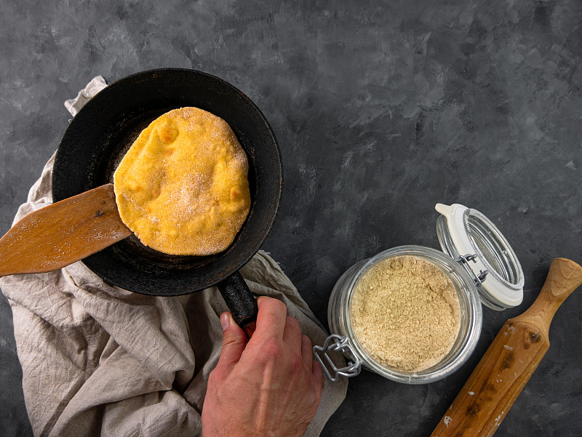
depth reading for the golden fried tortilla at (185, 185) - 37.0 cm
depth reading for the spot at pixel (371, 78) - 47.3 cm
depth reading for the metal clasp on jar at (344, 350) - 39.6 cm
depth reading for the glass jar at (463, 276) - 39.2 cm
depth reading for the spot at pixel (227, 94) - 37.8 cm
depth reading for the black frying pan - 40.2 cm
